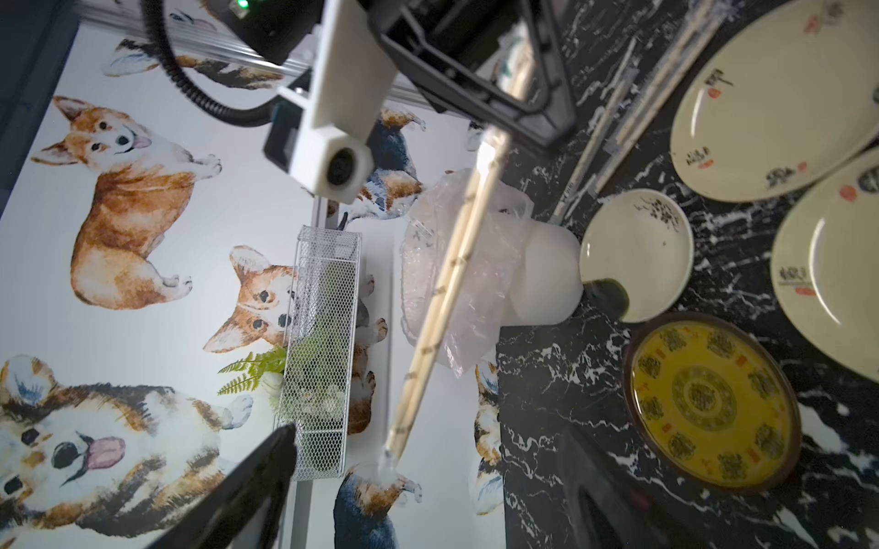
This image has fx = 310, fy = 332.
What is the fingertip distance to the yellow dish at column 709, row 393? Tell me briefly. -> The yellow dish at column 709, row 393 is 339 millimeters away.
